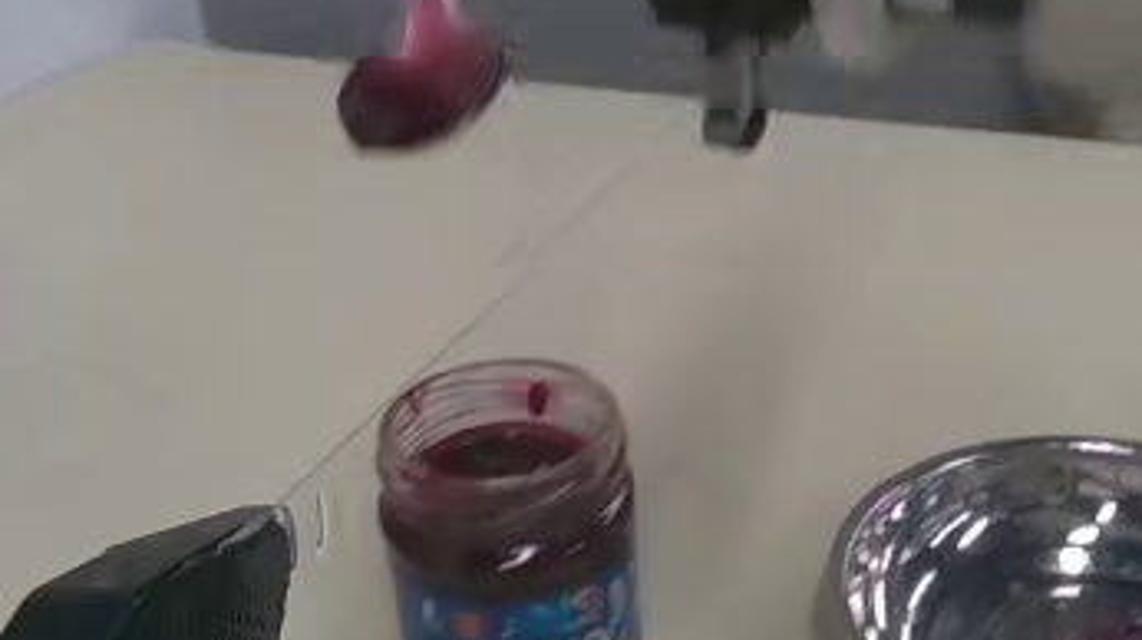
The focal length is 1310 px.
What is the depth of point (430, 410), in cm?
28.0
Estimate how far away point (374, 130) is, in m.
0.225
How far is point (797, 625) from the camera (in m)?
0.328
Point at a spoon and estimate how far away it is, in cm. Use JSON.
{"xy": [410, 97], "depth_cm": 21.9}
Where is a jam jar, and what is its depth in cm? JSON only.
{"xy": [506, 506], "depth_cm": 25.3}
